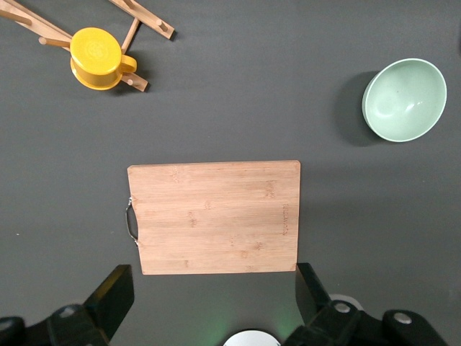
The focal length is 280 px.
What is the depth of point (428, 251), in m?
0.595
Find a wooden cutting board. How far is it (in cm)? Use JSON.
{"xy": [225, 216], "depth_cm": 56.1}
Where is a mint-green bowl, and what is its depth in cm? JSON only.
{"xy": [404, 100], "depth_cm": 50.3}
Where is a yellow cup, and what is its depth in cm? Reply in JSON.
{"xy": [98, 61], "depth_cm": 39.4}
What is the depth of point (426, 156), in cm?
54.0
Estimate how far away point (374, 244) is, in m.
0.590
